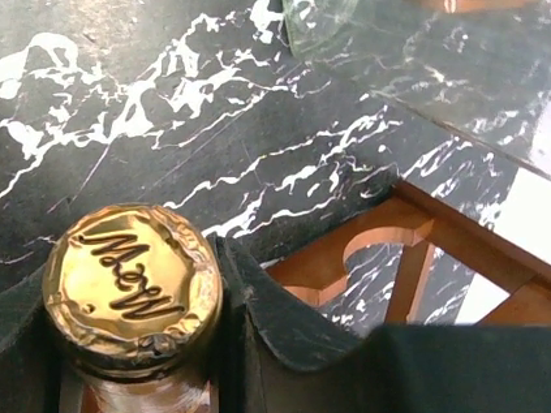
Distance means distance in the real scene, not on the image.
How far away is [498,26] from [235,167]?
5.86 inches

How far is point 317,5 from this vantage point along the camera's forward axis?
290 millimetres

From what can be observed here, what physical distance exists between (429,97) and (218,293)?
0.641 feet

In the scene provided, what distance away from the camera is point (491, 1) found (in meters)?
0.223

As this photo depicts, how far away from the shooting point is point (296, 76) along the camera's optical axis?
1.033 feet

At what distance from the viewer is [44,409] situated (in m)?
0.089

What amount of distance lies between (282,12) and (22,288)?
0.730 feet

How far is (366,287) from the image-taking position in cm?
53.0

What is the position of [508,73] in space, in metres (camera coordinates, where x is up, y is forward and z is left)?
(0.053, 0.237, -0.091)

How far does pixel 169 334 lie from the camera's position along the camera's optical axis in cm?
9.4

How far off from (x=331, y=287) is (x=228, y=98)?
15.5 cm

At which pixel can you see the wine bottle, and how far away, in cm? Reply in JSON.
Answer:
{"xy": [130, 282], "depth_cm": 9.8}

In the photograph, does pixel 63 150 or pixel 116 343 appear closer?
pixel 116 343

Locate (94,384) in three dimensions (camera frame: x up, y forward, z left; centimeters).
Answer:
(-3.3, 10.1, 3.3)

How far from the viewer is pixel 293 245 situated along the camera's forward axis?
0.408m

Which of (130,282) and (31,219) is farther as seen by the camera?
(31,219)

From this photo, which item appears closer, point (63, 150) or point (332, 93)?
point (63, 150)

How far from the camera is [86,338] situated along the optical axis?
0.301 feet
